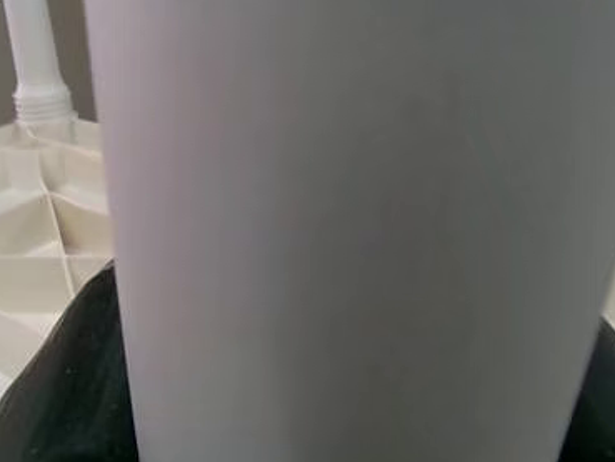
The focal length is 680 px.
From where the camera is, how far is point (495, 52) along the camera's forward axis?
0.048 metres

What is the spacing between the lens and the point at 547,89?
0.050 metres

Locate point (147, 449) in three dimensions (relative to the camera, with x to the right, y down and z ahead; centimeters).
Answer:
(-1.4, 1.9, 5.9)

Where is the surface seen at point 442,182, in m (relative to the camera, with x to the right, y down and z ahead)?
(0.010, -0.004, 0.052)

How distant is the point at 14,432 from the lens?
0.189 feet

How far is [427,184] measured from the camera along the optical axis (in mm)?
52

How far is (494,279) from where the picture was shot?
0.185 ft

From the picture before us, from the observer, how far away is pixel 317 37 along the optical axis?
1.85 inches

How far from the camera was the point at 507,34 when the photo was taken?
0.047 m

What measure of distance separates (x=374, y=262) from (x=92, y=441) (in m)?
0.028

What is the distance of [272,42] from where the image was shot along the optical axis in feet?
0.157

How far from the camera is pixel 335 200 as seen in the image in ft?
0.171

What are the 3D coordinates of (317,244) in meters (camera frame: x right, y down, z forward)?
(0.001, 0.001, 0.054)

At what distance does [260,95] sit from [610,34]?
2.5 cm
